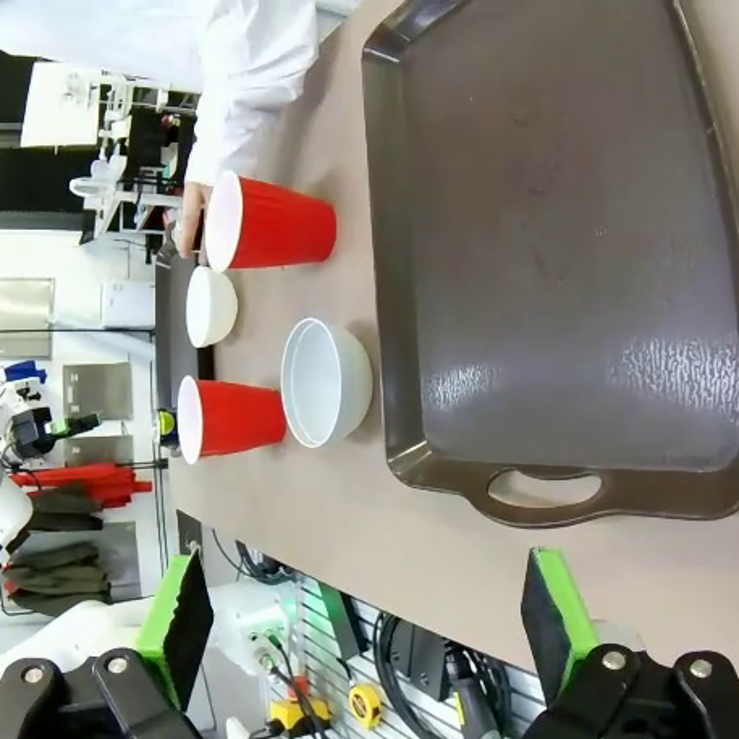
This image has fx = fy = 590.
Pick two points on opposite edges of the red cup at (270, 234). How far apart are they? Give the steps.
Actual size ≈ 7.6 cm
Edge pixels: (270, 185), (270, 266)
Size in pixels = 266 - 185 = 81 px
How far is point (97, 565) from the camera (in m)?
3.771
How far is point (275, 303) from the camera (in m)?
0.681
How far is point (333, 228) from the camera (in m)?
0.553
